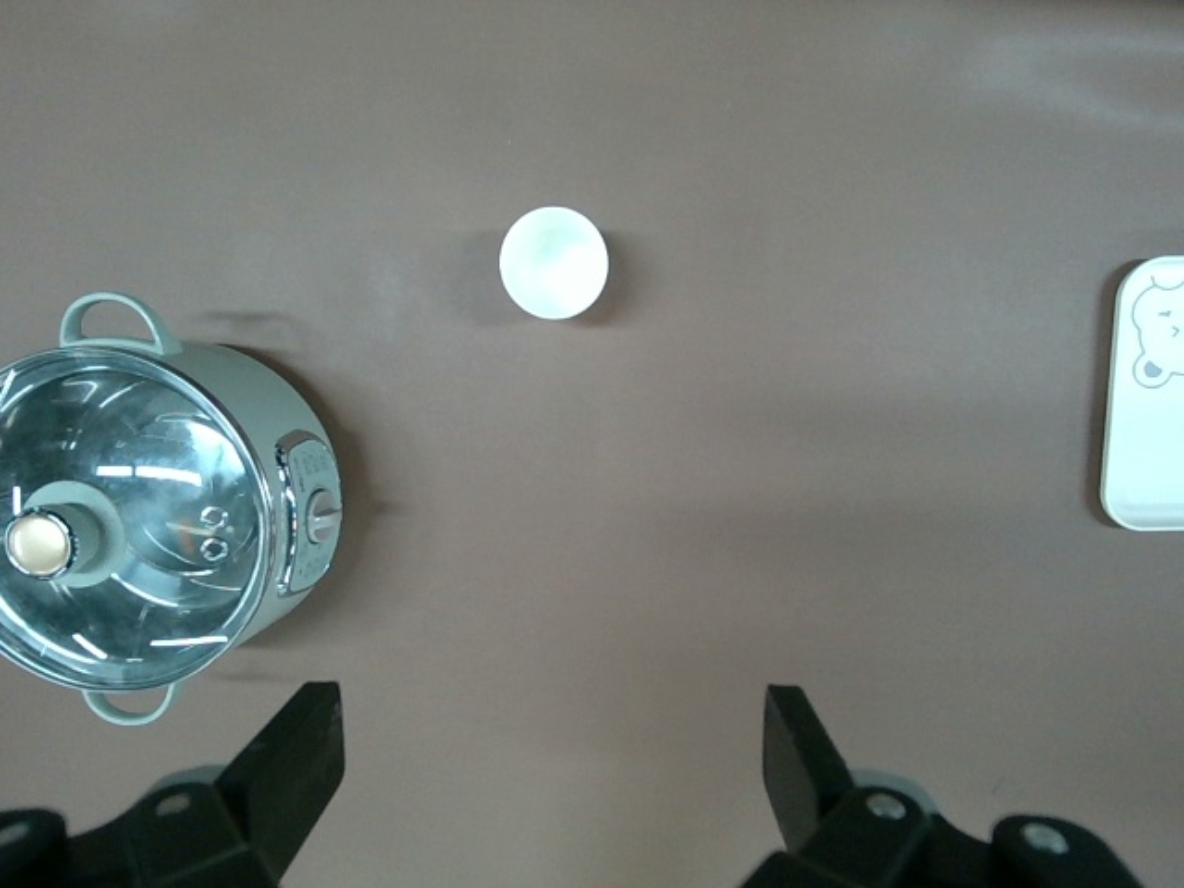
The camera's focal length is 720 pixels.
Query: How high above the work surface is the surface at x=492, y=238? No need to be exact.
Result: It's 0 centimetres up.
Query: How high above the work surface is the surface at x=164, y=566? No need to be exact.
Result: It's 6 centimetres up.
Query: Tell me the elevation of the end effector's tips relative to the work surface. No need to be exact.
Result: The tips are 45 centimetres up.
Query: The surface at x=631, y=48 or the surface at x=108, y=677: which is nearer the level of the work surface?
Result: The surface at x=631, y=48 is lower.
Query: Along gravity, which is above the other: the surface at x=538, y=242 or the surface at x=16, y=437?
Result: The surface at x=16, y=437 is higher.
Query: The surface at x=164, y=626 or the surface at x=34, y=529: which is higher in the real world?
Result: The surface at x=34, y=529 is higher.
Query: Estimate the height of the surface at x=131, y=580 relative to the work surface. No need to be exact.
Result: It's 6 centimetres up.
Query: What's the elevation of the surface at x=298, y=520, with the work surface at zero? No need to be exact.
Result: It's 11 centimetres up.
